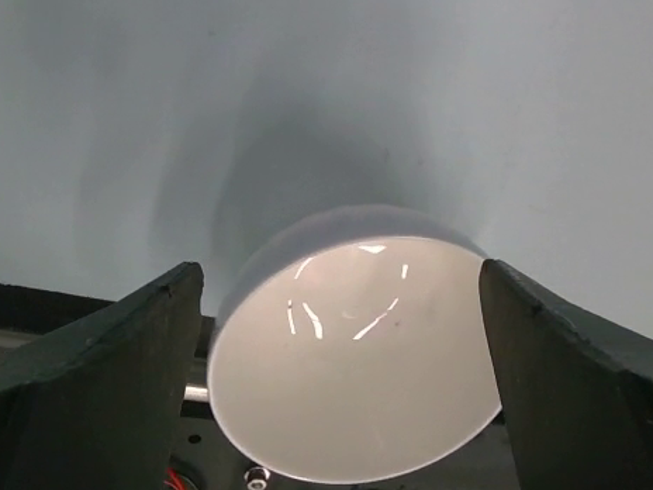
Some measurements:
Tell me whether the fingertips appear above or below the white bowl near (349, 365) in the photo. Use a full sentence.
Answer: In the photo, the fingertips are above the white bowl near (349, 365).
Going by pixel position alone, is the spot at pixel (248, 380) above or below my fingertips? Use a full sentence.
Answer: The spot at pixel (248, 380) appears below the fingertips in the photo.
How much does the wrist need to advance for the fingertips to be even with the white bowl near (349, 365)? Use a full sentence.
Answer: For the fingertips to be even with the white bowl near (349, 365), the arm must advance 0.025 meters.
